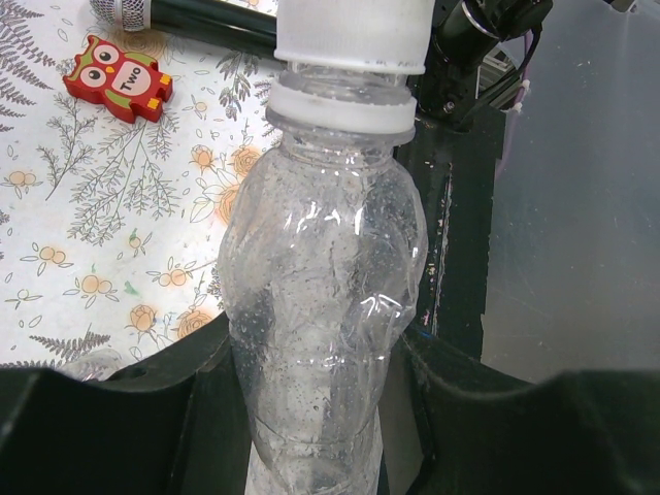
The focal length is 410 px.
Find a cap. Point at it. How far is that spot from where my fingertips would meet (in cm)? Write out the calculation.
Where the fingertips would meet: pixel (318, 300), depth: about 14.9 cm
Cap: pixel (382, 36), depth: about 6.9 cm
Forward = object depth - fingertip depth = 6.9 - 14.9 = -8.0 cm
Right of the fingertips: about 1.2 cm
Down from the fingertips: about -5.5 cm
Distance = sqrt(forward^2 + right^2 + down^2) = sqrt((-8.0)^2 + 1.2^2 + (-5.5)^2) = 9.8 cm
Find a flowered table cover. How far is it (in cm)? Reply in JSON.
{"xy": [116, 206], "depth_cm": 31.0}
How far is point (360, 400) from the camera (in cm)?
9.0
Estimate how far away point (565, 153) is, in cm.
49.4
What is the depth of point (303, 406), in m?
0.088
